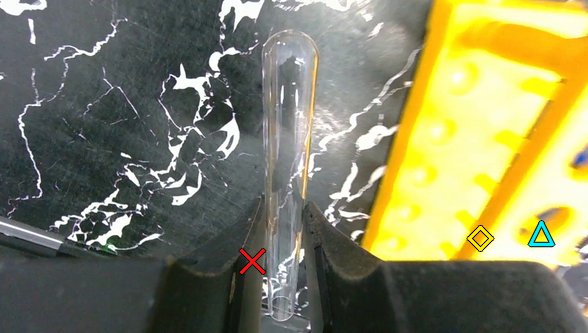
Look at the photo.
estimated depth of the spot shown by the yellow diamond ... 11.7 centimetres.
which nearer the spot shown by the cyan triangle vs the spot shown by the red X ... The spot shown by the red X.
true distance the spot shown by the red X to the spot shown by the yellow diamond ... 9.4 centimetres.
